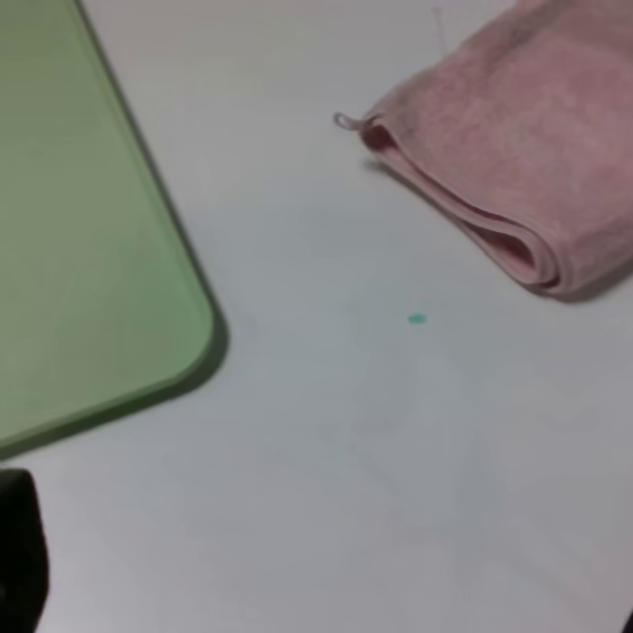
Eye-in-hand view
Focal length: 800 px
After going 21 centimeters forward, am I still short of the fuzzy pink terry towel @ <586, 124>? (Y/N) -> Y.
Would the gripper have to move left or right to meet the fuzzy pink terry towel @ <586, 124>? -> Right.
